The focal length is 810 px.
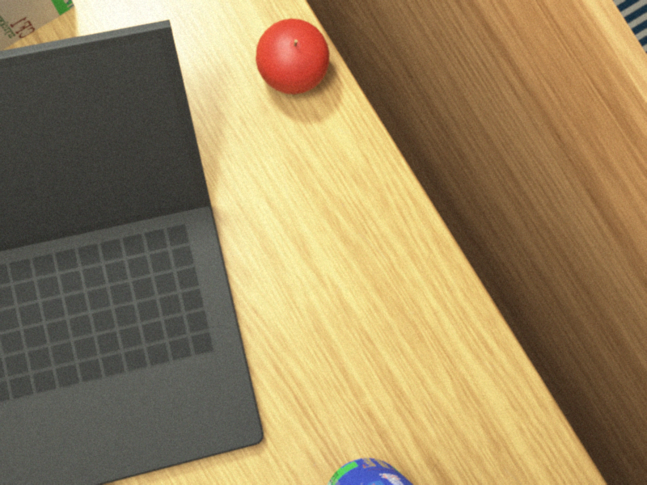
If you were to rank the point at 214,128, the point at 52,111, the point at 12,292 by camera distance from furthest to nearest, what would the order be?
the point at 214,128 > the point at 12,292 > the point at 52,111

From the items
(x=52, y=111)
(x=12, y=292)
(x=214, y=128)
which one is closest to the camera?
(x=52, y=111)

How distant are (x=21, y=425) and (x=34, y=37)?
334mm

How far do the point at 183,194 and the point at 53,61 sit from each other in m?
0.17

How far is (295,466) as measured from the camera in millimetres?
699

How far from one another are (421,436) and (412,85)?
1.471 feet

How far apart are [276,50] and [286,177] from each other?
11.3 centimetres

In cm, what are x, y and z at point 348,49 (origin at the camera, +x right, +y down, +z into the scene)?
(3.5, -26.7, 112.2)

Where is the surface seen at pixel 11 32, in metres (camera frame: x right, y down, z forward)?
(-0.265, -0.179, 0.689)

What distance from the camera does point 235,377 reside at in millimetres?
690

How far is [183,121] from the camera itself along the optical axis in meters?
0.62

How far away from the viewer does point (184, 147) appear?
63.9 centimetres

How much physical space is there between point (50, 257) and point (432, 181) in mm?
581

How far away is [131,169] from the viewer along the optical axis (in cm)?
64.3

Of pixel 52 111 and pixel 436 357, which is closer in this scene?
pixel 52 111

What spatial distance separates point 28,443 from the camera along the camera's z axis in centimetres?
66.6

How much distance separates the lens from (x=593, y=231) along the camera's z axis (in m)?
0.76

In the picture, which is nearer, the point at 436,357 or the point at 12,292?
the point at 12,292

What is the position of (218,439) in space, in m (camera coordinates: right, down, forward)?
(-0.088, 0.166, 0.683)

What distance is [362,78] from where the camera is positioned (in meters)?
1.14

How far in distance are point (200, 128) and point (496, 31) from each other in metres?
0.28

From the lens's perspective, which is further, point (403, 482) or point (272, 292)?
point (272, 292)

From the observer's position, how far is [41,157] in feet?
2.00
